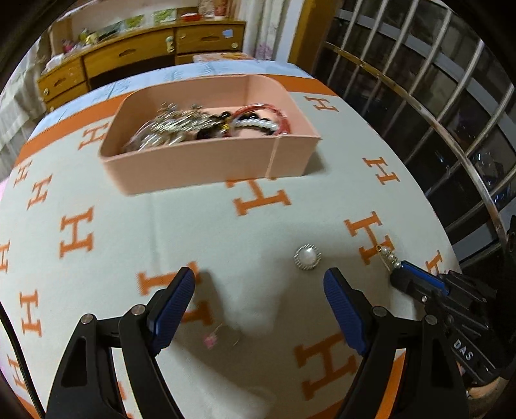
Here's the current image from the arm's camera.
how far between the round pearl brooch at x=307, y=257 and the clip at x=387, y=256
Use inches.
Approx. 3 inches.
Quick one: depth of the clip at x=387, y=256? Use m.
Approx. 0.15 meters.
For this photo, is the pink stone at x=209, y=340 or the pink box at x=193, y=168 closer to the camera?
The pink stone.
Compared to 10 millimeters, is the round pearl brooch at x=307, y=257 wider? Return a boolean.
True
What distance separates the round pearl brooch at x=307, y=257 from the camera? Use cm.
Approx. 14 centimeters.
